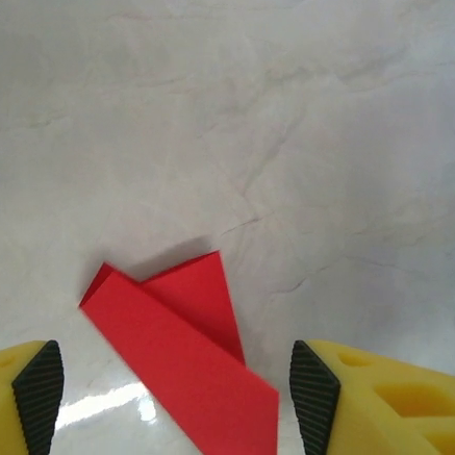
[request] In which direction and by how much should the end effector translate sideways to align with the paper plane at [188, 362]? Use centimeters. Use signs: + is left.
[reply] -0.8
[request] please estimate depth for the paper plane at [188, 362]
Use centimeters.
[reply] 19.8
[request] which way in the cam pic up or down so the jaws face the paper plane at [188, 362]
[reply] down
